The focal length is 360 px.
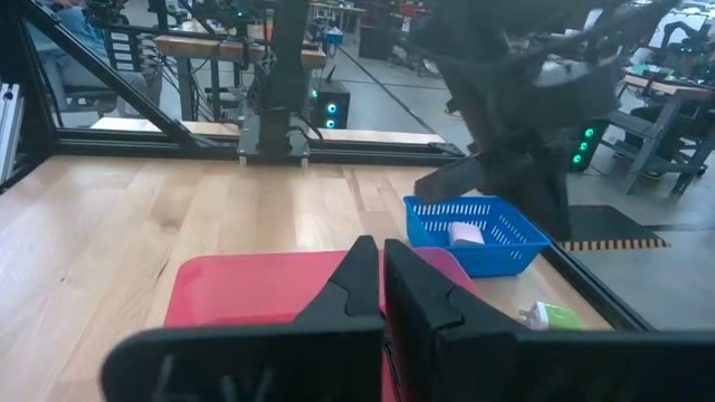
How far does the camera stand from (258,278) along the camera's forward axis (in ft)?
1.094

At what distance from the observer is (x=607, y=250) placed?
86.86 inches

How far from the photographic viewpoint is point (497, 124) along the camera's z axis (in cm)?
27.4

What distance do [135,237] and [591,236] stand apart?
2618mm

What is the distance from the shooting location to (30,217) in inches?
17.09

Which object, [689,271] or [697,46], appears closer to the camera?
[689,271]

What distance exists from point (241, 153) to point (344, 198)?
19.9 centimetres

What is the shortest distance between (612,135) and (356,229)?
12.437ft

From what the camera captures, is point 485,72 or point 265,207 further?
point 265,207

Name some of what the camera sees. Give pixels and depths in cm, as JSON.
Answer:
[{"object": "pink block", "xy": [464, 235], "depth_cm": 47.0}]

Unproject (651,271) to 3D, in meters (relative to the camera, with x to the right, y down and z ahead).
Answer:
(1.699, 0.421, 2.077)

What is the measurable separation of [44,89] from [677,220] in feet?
11.860

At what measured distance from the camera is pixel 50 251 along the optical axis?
0.389 metres

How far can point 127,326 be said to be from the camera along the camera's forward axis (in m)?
0.321

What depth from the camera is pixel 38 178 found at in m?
0.511

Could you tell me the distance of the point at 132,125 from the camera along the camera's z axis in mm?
685

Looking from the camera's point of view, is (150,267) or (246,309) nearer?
(246,309)

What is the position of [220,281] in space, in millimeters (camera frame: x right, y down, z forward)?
(-123, 74, 326)
